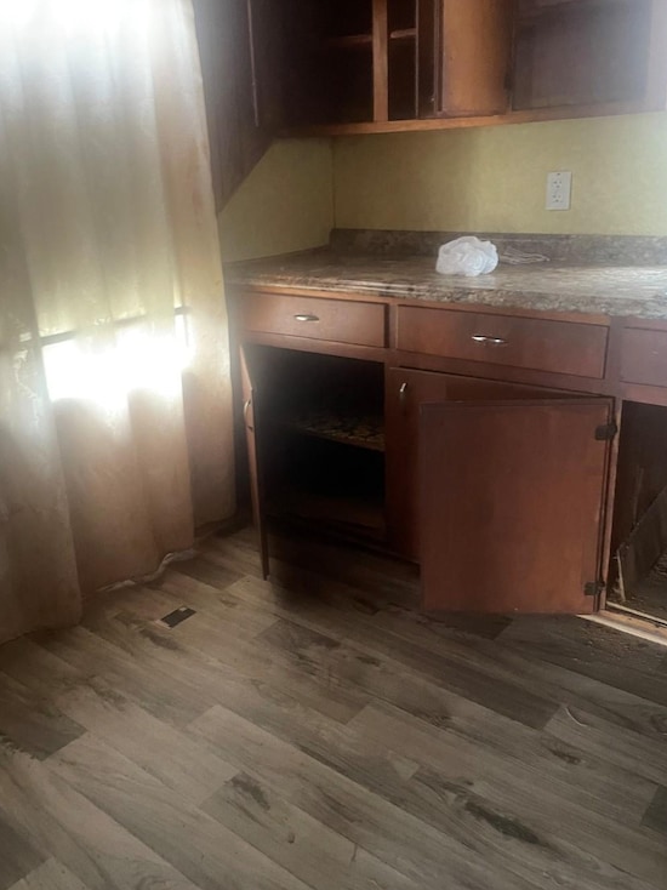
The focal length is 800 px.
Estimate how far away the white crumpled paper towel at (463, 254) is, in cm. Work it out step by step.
Edges: (437, 254), (498, 258)
Physical size ≈ 18.4 cm
Size in pixels = √((498 − 437)² + (258 − 254)²) = 61 px
Depth = focal length × physical size ÷ size in pixels = 800 × 18.4 ÷ 61 = 241.3 cm
